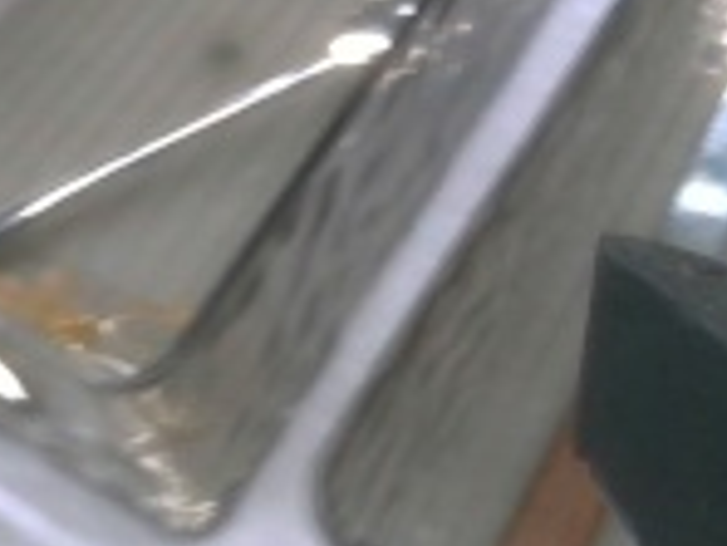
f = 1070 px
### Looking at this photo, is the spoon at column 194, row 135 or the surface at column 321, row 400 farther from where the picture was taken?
The spoon at column 194, row 135.

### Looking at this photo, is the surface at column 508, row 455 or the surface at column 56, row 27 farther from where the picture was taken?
The surface at column 56, row 27.

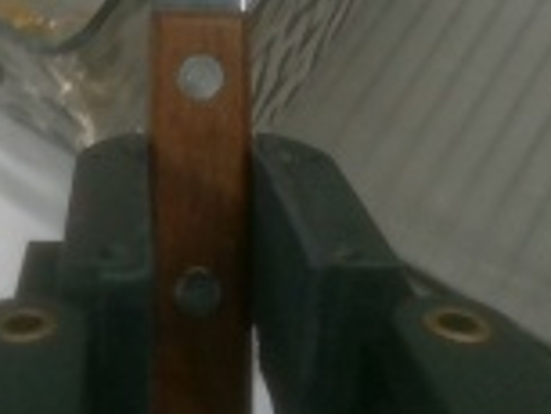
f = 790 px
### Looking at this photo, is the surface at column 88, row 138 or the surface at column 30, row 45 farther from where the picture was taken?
The surface at column 88, row 138.

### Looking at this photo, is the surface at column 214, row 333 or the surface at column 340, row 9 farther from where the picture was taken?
The surface at column 340, row 9.

